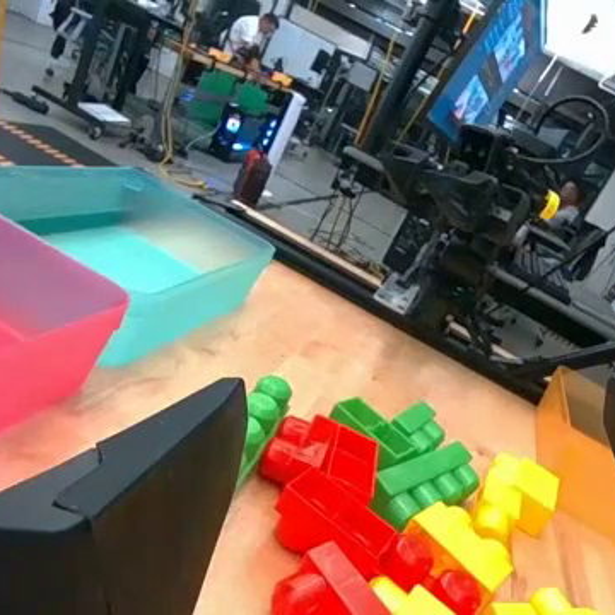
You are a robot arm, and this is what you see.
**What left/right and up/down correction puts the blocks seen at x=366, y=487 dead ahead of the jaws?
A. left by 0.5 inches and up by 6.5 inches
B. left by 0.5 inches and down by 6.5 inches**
B. left by 0.5 inches and down by 6.5 inches

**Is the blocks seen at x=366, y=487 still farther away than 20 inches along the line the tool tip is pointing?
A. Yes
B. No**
B. No

